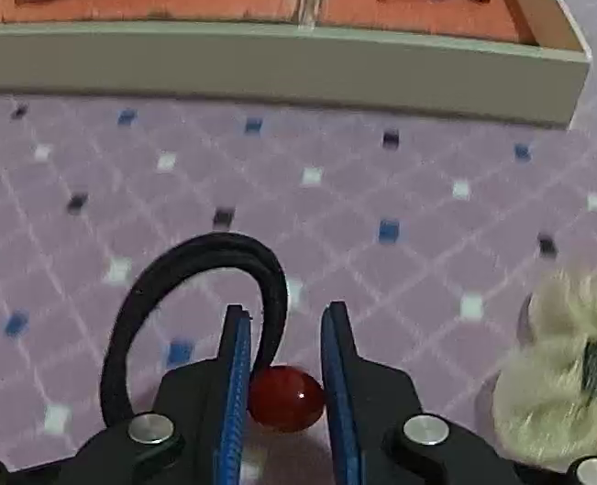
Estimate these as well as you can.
depth to the spot at pixel x=256, y=73 (inches): 8.5
less depth (the spot at pixel x=537, y=158 vs the spot at pixel x=227, y=296): spot at pixel x=227, y=296
extra depth of the spot at pixel x=523, y=127 over the spot at pixel x=21, y=221 (inches): 1.4
